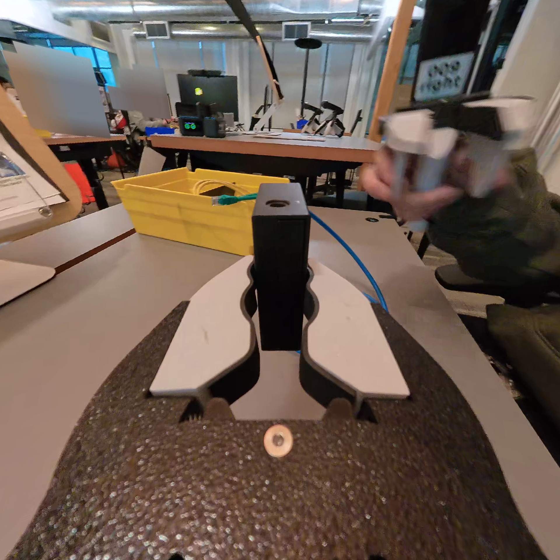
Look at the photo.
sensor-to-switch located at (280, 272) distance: 107 mm
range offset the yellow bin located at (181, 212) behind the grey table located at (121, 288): 82 mm
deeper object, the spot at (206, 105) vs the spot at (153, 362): the spot at (206, 105)
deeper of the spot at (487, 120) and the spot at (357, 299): the spot at (487, 120)
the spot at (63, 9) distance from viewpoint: 4664 mm
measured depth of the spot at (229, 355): 72 mm
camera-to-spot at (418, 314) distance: 313 mm
